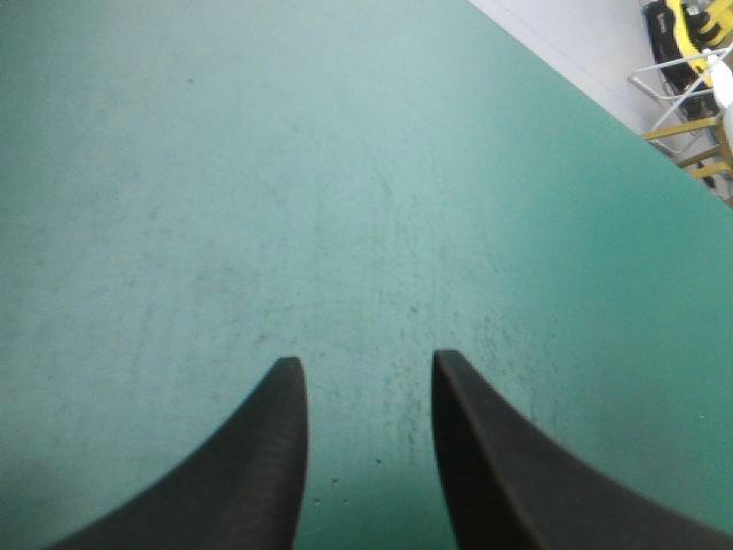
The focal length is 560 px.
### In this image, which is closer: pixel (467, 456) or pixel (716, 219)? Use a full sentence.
Comparing pixel (467, 456) with pixel (716, 219), the nearer to the camera is pixel (467, 456).

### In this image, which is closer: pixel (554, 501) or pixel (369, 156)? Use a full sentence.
Comparing pixel (554, 501) with pixel (369, 156), the nearer to the camera is pixel (554, 501).

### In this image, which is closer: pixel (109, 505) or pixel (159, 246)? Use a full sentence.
Comparing pixel (109, 505) with pixel (159, 246), the nearer to the camera is pixel (109, 505).

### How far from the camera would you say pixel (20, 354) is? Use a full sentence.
Pixel (20, 354) appears at a camera distance of 21.5cm.

